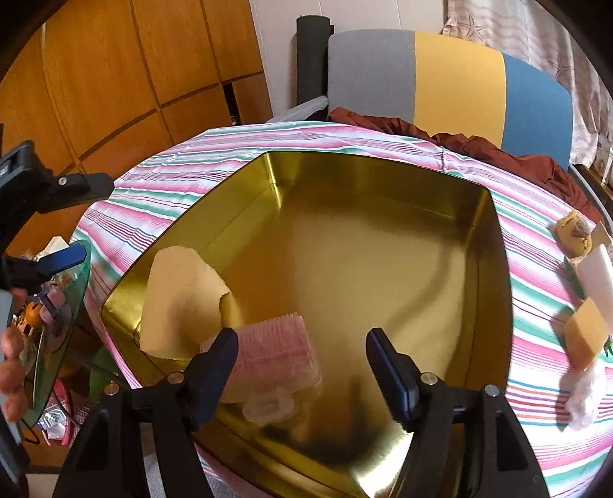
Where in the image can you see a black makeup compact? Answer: This photo doesn't show any black makeup compact.
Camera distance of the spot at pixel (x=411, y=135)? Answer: I'd estimate 43.4cm.
